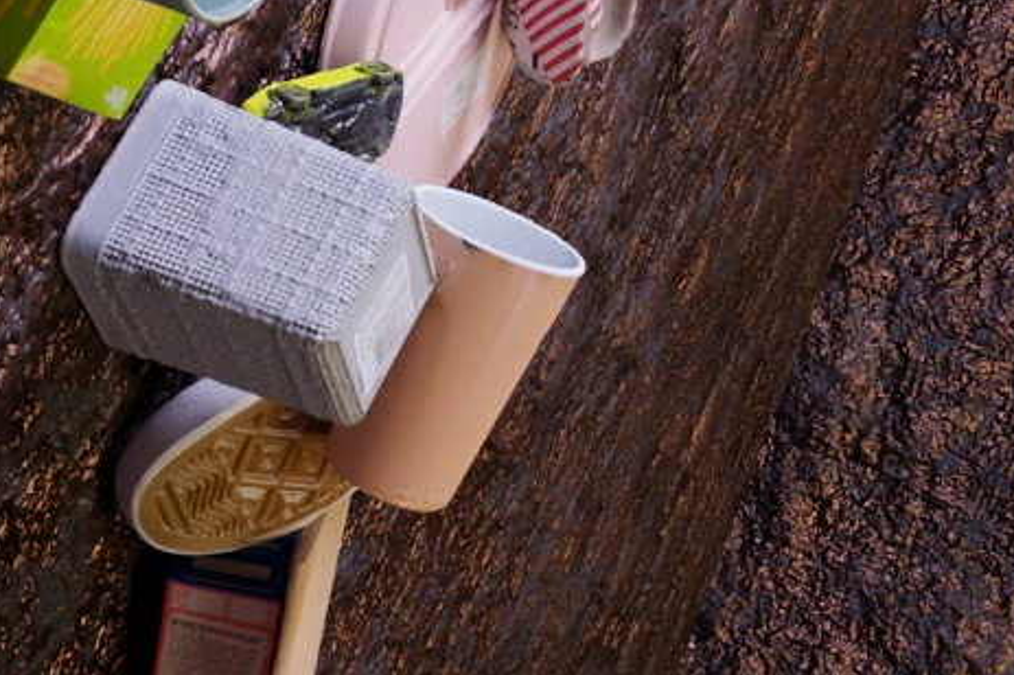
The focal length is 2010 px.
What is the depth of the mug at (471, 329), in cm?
85.0
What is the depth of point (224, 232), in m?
0.738
